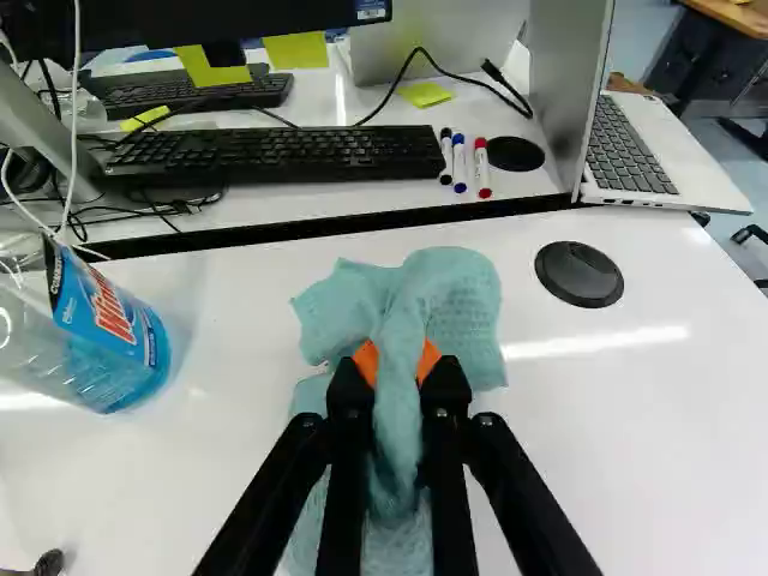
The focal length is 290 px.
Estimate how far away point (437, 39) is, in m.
0.490
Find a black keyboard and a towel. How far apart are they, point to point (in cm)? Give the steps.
Black keyboard: at (377, 153), depth ≈ 37.7 cm
Towel: at (441, 297), depth ≈ 16.5 cm
Difference across the image ≈ 19.8 cm
Depth difference = 37.7 − 16.5 = 21.2 cm
Straight-line distance = √(difference across the image² + depth difference²) = √(19.8² + 21.2²) = 29.0 cm
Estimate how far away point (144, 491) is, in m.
0.205
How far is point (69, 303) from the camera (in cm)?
17.5
